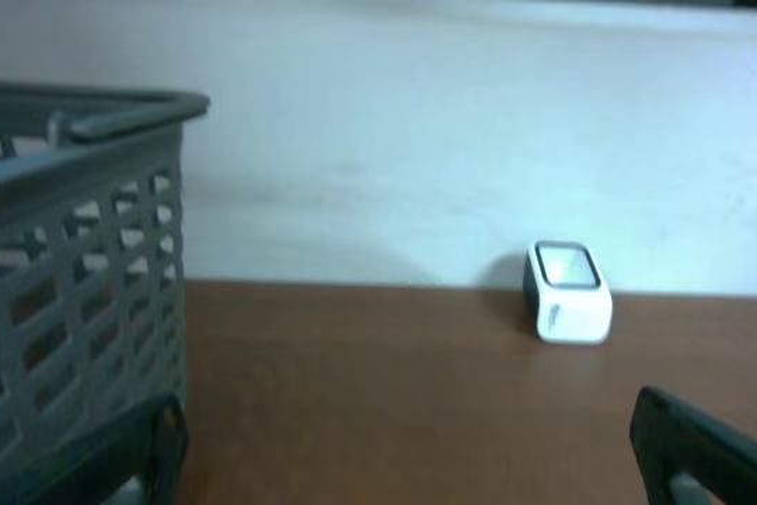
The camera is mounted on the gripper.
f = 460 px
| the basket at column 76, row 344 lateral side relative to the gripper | left |
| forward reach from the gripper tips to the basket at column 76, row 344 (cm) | 10.2 |
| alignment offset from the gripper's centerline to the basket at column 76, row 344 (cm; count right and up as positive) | [-15.9, -6.1] |
